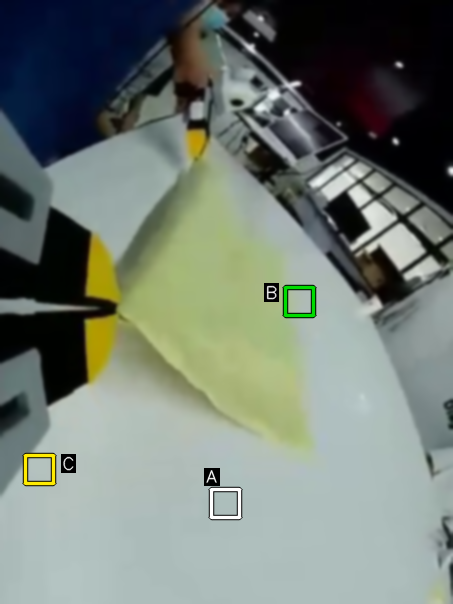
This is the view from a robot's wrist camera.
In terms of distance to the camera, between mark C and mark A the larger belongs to mark A.
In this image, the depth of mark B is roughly 494 mm.
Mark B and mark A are 391 mm apart.
